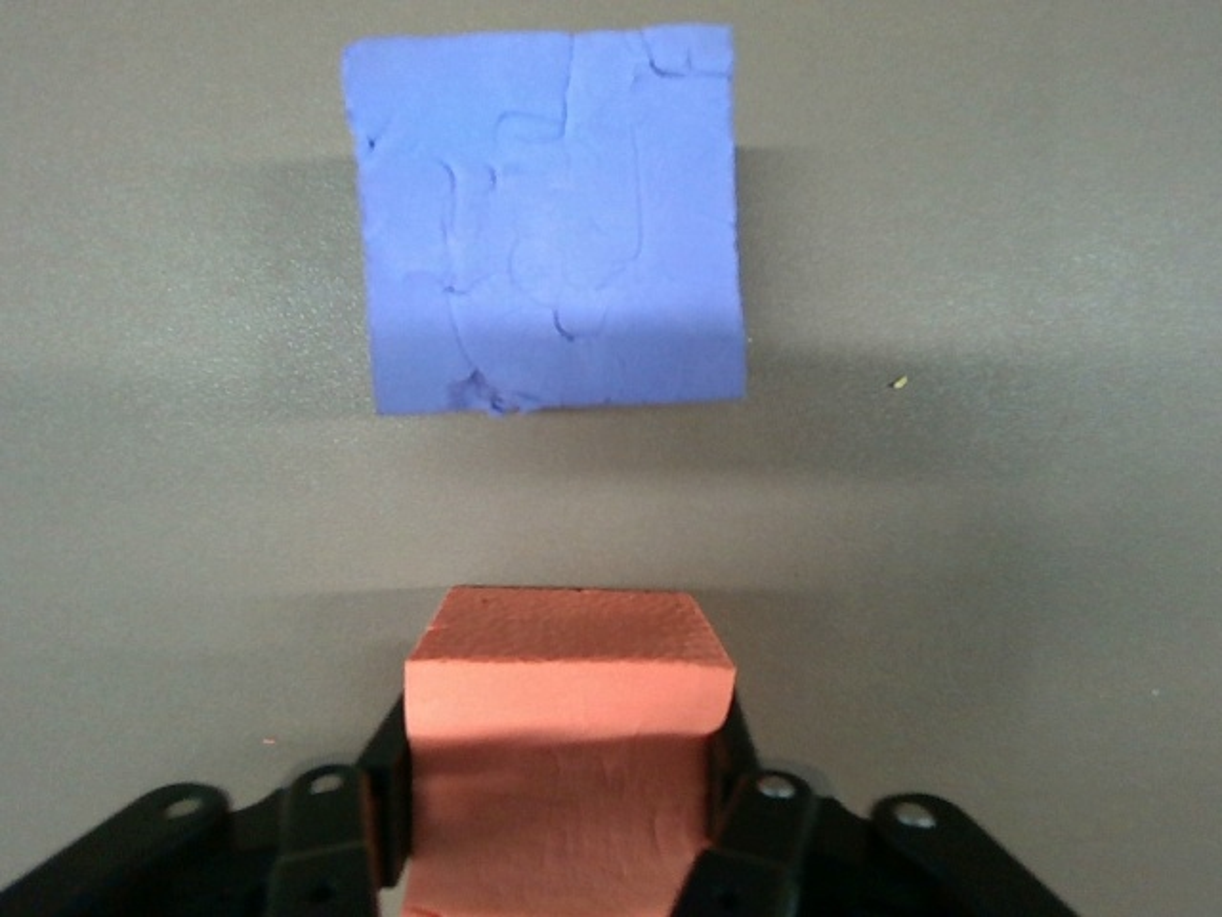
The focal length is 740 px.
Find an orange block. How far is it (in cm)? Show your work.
Pixel: (566, 707)
Endpoints: (413, 751), (705, 751)
Apparent size = 705 - 413 = 292 px
True size ≈ 5.2 cm
Depth = focal length × true size / apparent size = 740 × 5.2 / 292 = 13.2 cm
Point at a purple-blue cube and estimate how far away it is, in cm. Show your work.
Pixel: (545, 172)
Endpoints: (363, 228), (733, 212)
Apparent size = √((733 - 363)² + (228 - 212)²) = 370 px
True size ≈ 5.8 cm
Depth = focal length × true size / apparent size = 740 × 5.8 / 370 = 11.6 cm
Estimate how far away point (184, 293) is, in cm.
17.3
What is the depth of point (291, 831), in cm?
10.3
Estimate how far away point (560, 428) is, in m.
0.181
